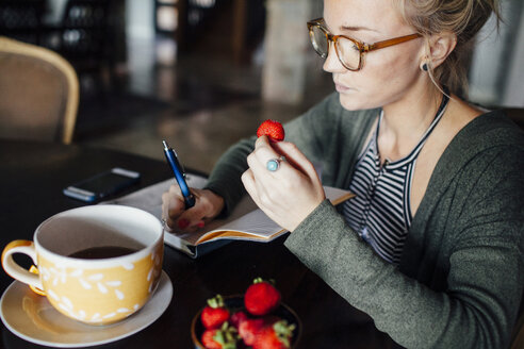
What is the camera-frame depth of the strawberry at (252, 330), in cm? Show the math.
Edges: (250, 318), (250, 345)
Physical size across the view ≈ 2.9 cm
Apparent size = 345 − 318 = 27 px
Focal length ≈ 470 px
Distance = focal length × physical size / apparent size = 470 × 2.9 / 27 = 50.5 cm
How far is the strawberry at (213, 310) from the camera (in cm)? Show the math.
Edges: (207, 300), (220, 326)
Physical size across the view ≈ 3.3 cm
Apparent size = √((220 − 207)² + (326 − 300)²) = 29 px
Distance = focal length × physical size / apparent size = 470 × 3.3 / 29 = 53.5 cm
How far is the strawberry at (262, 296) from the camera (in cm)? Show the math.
Edges: (260, 278), (260, 316)
Physical size across the view ≈ 4.4 cm
Apparent size = 316 − 278 = 38 px
Distance = focal length × physical size / apparent size = 470 × 4.4 / 38 = 54.4 cm
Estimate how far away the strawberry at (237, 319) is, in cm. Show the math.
Edges: (231, 324), (244, 311)
Physical size across the view ≈ 2.0 cm
Apparent size = √((244 − 231)² + (324 − 311)²) = 18 px
Distance = focal length × physical size / apparent size = 470 × 2.0 / 18 = 52.2 cm
